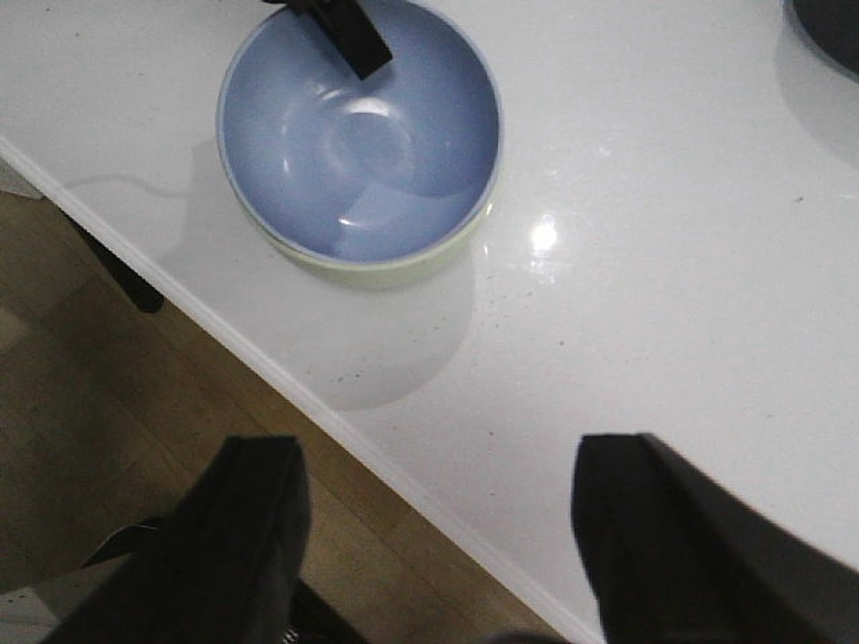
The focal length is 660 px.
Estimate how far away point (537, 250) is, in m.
0.370
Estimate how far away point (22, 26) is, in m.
0.452
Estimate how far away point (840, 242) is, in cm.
37.1
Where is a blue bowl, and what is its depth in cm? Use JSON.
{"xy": [368, 173], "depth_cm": 36.7}
